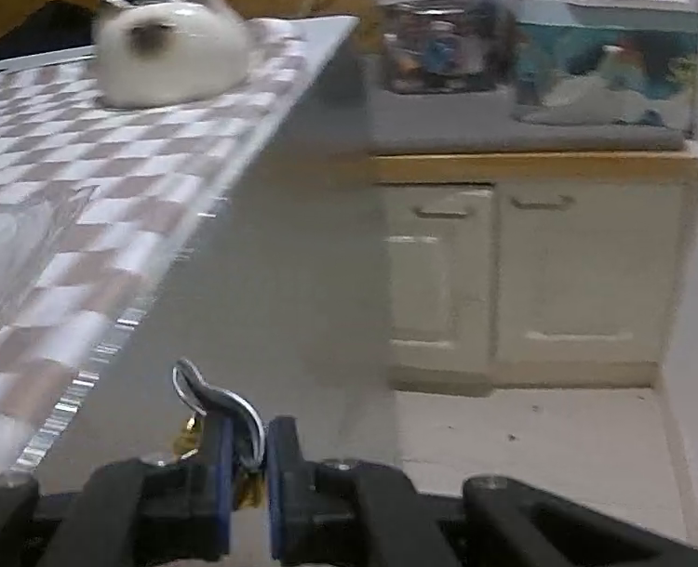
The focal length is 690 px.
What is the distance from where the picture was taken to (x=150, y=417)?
1.200 ft

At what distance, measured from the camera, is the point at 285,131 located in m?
0.618

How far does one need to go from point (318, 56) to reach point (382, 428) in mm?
601

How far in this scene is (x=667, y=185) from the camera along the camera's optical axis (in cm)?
109.1

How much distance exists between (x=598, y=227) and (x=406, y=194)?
1.136ft

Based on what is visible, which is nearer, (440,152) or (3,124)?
(3,124)

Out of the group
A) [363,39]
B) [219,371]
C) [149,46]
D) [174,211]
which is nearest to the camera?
[174,211]

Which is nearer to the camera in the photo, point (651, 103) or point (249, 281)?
point (249, 281)

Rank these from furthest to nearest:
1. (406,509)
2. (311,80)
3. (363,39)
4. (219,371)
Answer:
(363,39), (311,80), (219,371), (406,509)

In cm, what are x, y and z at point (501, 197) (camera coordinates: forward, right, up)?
(115.2, 26.0, 14.3)

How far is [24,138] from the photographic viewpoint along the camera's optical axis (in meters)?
0.652

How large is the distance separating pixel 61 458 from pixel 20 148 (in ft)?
1.481

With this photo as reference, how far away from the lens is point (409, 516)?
83mm

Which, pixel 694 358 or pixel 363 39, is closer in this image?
pixel 694 358

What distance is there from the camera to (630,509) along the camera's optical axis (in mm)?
1090

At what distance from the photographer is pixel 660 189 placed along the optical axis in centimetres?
109.9

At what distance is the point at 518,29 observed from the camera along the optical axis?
41.82 inches

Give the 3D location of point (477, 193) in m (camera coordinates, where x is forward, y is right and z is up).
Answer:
(1.152, 0.219, 0.149)

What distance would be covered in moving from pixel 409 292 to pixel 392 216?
16.1cm

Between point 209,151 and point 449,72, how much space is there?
0.888m

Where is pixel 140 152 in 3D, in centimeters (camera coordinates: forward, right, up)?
(56.2, -17.5, 11.1)

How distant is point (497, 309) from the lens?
127.9cm

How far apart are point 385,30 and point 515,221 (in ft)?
1.458
